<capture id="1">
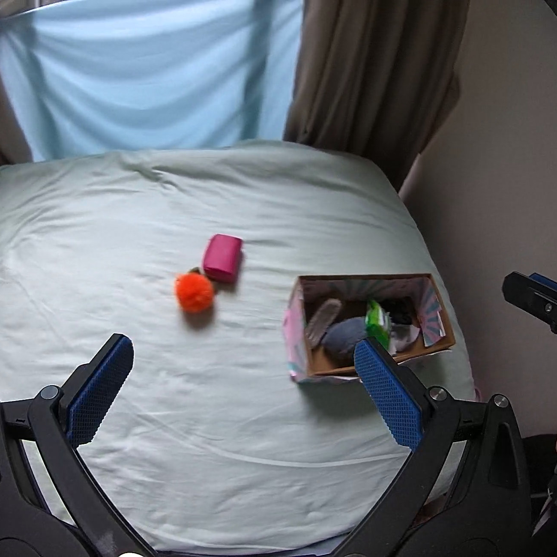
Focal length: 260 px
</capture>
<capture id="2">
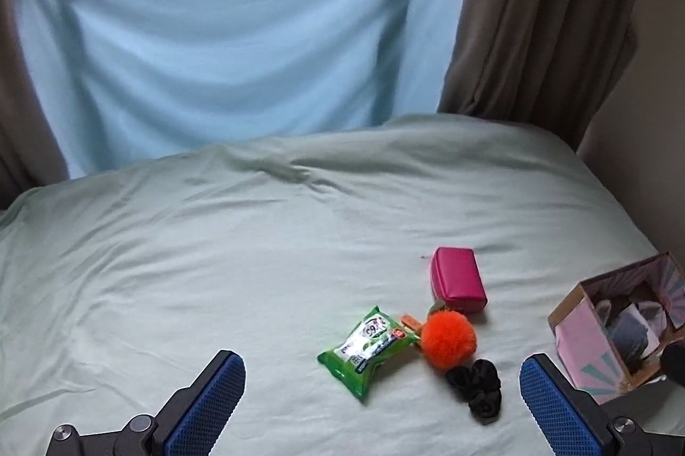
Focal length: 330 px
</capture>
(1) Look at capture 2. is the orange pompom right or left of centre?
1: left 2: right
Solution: 2: right
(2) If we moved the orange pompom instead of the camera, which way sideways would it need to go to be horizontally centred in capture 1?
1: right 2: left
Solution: 1: right
